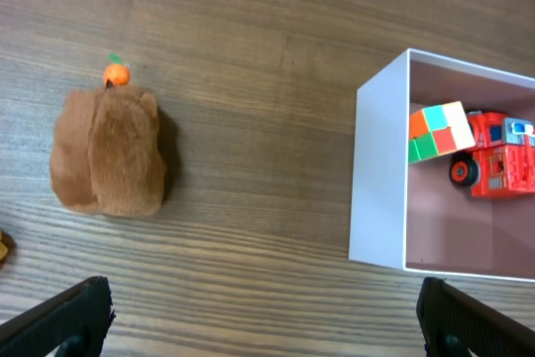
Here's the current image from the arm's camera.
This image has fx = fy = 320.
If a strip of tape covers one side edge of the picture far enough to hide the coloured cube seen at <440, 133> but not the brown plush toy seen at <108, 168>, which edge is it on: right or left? right
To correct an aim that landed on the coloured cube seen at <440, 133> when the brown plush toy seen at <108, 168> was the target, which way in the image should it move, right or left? left
